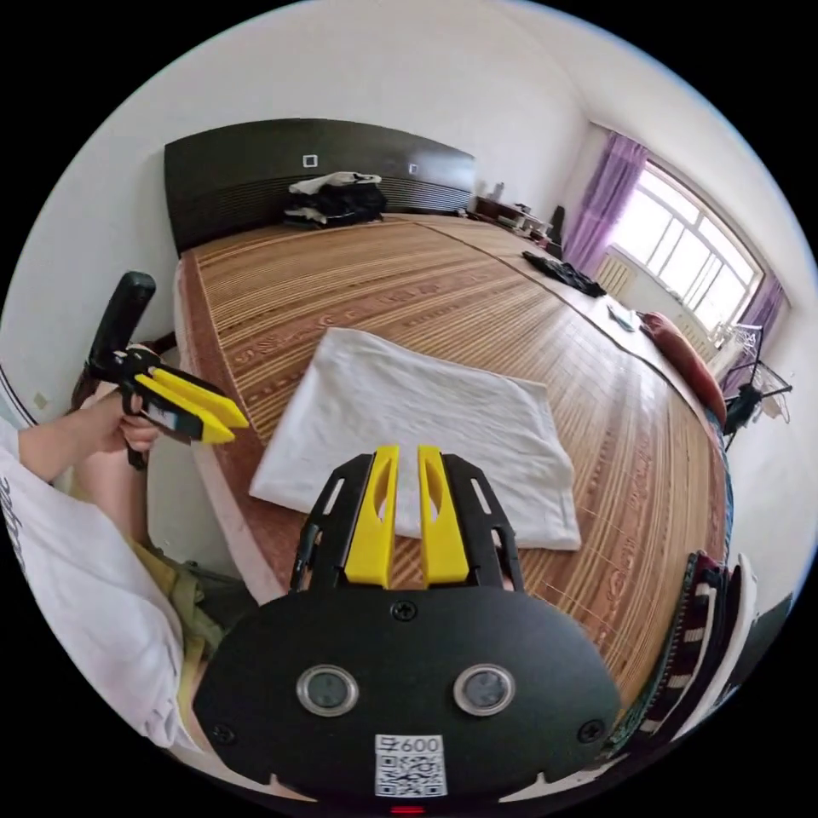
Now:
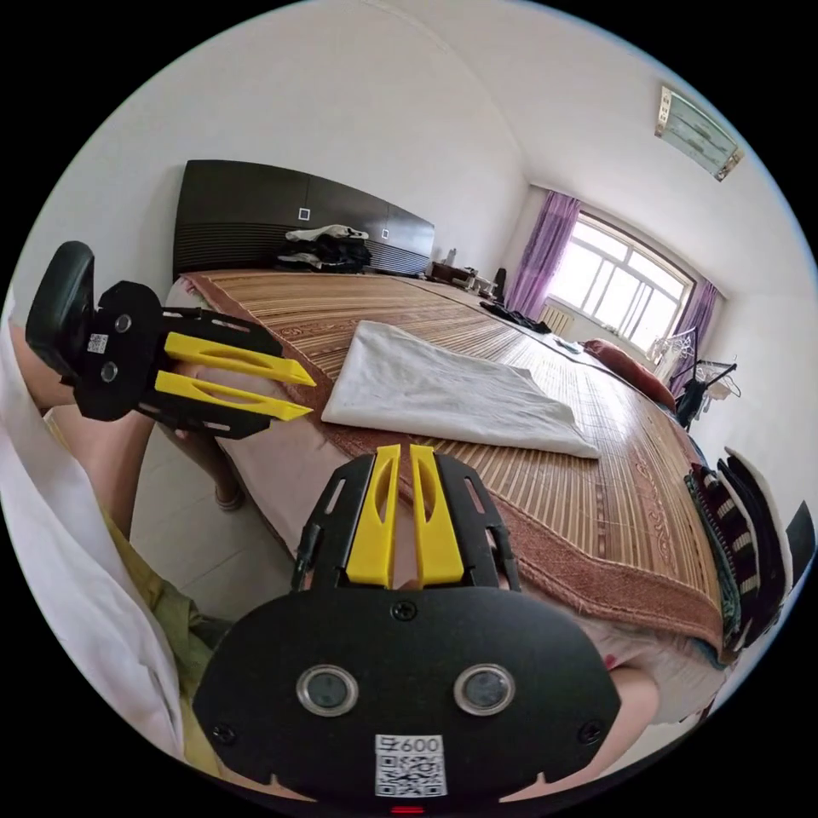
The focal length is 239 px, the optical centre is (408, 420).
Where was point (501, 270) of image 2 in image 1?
[559, 208]
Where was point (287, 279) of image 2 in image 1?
[279, 250]
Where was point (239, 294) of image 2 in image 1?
[218, 289]
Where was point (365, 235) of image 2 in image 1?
[377, 178]
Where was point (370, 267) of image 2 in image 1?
[393, 210]
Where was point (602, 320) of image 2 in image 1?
[668, 284]
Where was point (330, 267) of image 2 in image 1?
[337, 221]
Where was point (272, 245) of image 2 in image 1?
[278, 200]
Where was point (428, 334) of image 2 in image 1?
[418, 327]
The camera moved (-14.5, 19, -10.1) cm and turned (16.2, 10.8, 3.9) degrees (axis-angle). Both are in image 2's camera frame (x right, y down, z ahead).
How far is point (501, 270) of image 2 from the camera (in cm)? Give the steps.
In image 1: (559, 208)
Lens distortion: too large to triangulate
Depth ≈ 425.5 cm
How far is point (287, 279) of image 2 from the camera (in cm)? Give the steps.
In image 1: (279, 250)
Lens distortion: too large to triangulate
Depth ≈ 81.6 cm
